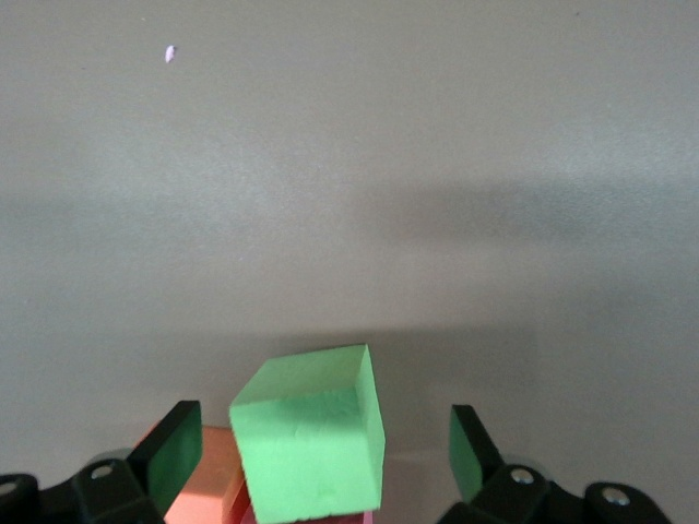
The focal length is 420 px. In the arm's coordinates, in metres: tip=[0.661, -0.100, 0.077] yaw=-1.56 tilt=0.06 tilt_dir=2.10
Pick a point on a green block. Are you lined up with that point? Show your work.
Green block: pixel (307, 425)
Spot straight below the gripper: (332, 402)
Error right in the image: about -0.011 m
Error up in the image: about -0.011 m
Image right, in the arm's axes = (cos(yaw), sin(yaw)) = (cos(-1.56), sin(-1.56)) = (0.011, -1.000)
Image up, in the arm's axes = (-sin(yaw), cos(yaw)) = (1.000, 0.011)
Move = error right * image right + error up * image up = -0.011 * (0.011, -1.000) + (-0.011) * (1.000, 0.011) = (-0.011, 0.011) m
New position = tip + move = (0.661, -0.100) + (-0.011, 0.011) = (0.650, -0.089) m
Length of the move = sqrt((-0.011)^2 + 0.011^2) = 0.016 m
Lined up (within 0.02 m)? 0.016 < 0.02, so yes
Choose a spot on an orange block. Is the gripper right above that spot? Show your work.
Orange block: pixel (214, 497)
Spot straight below the gripper: (332, 402)
Error right in the image: about -0.058 m
Error up in the image: about -0.049 m
Image right, in the arm's axes = (cos(yaw), sin(yaw)) = (cos(-1.56), sin(-1.56)) = (0.011, -1.000)
Image up, in the arm's axes = (-sin(yaw), cos(yaw)) = (1.000, 0.011)
Move = error right * image right + error up * image up = -0.058 * (0.011, -1.000) + (-0.049) * (1.000, 0.011) = (-0.050, 0.057) m
New position = tip + move = (0.661, -0.100) + (-0.050, 0.057) = (0.611, -0.043) m
Length of the move = sqrt((-0.050)^2 + 0.057^2) = 0.076 m
Lined up (within 0.02 m)? 0.076 >= 0.02, so no
